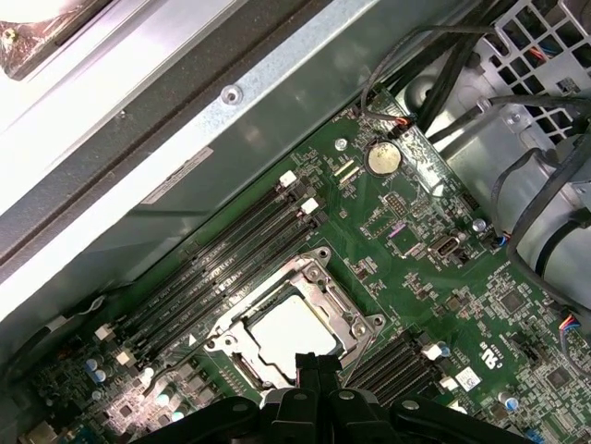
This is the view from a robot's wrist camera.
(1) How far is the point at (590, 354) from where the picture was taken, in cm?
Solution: The camera is separated from the point at (590, 354) by 23.1 centimeters.
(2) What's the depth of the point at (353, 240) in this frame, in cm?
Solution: The camera is separated from the point at (353, 240) by 23.2 centimeters.
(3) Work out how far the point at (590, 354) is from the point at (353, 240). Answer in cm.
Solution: As the crow flies, the point at (590, 354) to the point at (353, 240) is 16.8 centimeters.
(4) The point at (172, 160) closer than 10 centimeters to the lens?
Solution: yep
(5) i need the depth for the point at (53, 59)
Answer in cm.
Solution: The camera is separated from the point at (53, 59) by 25.5 centimeters.
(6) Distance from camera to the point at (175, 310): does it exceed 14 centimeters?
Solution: yep
